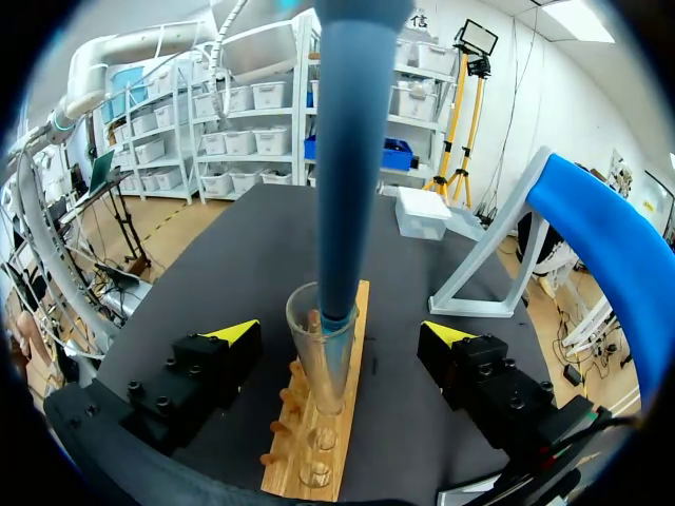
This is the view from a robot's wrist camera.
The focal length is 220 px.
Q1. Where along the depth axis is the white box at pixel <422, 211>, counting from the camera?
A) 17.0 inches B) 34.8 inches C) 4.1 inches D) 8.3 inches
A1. A) 17.0 inches

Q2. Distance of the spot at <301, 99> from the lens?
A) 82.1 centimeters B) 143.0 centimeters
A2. B) 143.0 centimeters

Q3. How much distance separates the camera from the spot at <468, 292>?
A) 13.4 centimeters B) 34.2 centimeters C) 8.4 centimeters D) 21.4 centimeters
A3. B) 34.2 centimeters

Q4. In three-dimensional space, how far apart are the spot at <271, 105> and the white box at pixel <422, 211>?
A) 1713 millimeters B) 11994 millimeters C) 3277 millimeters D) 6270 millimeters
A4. A) 1713 millimeters

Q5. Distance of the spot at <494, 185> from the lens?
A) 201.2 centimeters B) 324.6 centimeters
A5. A) 201.2 centimeters

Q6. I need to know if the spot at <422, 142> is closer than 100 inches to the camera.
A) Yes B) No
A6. A) Yes

